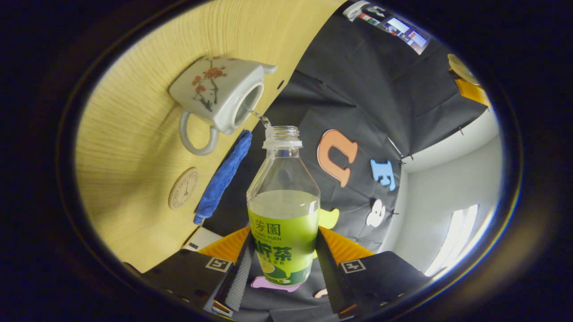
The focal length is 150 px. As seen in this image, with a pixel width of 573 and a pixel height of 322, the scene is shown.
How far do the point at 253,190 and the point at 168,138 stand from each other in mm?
123

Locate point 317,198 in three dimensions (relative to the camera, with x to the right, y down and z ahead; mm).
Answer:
(24, 31, 110)

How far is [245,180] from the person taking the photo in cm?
56.8

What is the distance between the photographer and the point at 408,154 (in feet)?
4.214

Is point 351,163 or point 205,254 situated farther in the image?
point 351,163

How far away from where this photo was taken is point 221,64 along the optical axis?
0.256 feet

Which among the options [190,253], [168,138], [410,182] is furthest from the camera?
[410,182]

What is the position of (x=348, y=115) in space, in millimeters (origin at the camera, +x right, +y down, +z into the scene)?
(452, -419, 961)

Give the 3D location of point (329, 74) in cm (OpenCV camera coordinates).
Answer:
(29.6, -72.8, 79.6)

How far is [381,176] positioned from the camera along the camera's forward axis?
100.3 centimetres

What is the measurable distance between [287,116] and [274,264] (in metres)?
0.746

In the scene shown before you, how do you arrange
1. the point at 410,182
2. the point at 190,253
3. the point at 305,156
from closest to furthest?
the point at 190,253 → the point at 305,156 → the point at 410,182

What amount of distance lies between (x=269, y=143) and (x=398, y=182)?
154.3cm

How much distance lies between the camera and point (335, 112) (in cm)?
90.2

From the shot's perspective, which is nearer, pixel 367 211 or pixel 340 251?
pixel 340 251

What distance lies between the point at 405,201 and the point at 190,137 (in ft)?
10.043

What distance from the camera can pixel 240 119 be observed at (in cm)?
13.1

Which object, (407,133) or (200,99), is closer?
(200,99)

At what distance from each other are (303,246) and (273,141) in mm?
101

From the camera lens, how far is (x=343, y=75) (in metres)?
0.773

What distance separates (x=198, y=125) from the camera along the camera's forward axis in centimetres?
17.9

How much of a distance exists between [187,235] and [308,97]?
1.028 metres

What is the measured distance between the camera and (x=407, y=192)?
6.817 feet
